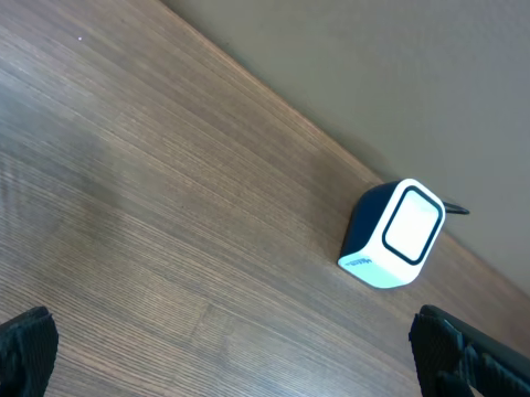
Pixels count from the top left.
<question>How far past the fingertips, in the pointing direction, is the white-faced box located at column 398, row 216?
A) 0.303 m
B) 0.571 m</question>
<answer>A</answer>
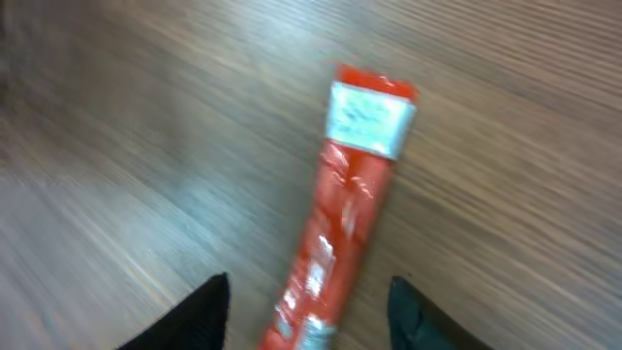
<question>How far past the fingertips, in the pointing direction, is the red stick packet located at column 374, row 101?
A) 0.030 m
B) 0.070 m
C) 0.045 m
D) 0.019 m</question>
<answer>B</answer>
